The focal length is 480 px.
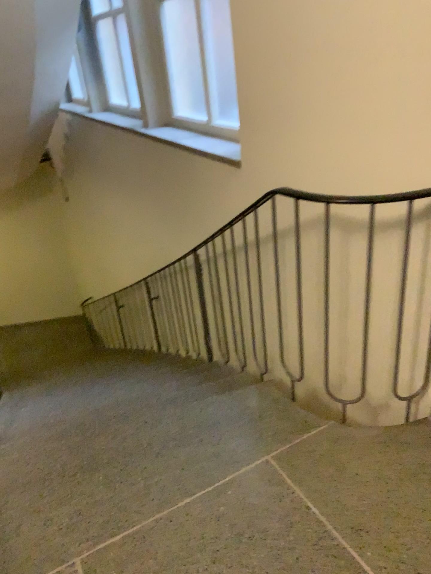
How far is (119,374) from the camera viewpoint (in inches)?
151

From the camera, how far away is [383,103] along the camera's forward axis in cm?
166

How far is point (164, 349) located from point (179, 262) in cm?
111

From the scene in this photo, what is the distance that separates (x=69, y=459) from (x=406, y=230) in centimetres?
150

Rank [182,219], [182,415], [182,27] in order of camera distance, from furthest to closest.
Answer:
[182,219] → [182,27] → [182,415]

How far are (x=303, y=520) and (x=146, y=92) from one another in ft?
11.2

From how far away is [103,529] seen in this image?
157 centimetres

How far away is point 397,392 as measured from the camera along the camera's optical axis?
2.00 metres

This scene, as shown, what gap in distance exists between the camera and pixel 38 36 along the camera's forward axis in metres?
3.66

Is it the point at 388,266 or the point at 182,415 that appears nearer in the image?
the point at 388,266

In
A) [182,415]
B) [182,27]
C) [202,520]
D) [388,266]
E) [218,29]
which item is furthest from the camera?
[182,27]

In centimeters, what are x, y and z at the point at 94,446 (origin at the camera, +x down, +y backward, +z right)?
(65, -190, -47)

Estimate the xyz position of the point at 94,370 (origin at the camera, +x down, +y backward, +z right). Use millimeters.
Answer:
(840, -4516, -1130)

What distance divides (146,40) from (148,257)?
1819mm

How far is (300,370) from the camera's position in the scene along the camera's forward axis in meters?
2.05

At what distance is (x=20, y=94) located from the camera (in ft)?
13.9

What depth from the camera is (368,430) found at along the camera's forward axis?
1.86 metres

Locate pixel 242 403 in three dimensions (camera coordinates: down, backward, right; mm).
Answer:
(531, -2072, 120)

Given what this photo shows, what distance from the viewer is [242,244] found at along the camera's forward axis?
7.83 feet

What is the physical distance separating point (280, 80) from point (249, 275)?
1.16 metres

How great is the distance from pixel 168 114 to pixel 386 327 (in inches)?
104

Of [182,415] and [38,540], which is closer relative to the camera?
[38,540]

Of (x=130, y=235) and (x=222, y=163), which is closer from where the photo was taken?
(x=222, y=163)
